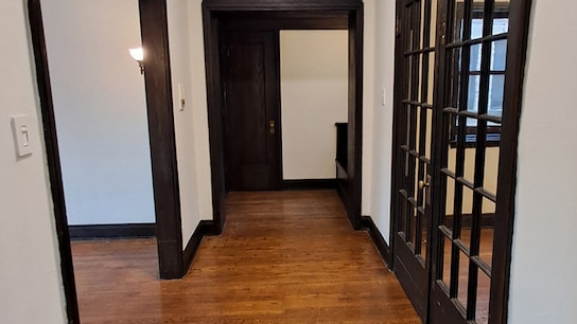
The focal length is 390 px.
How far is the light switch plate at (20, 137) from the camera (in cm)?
118.3
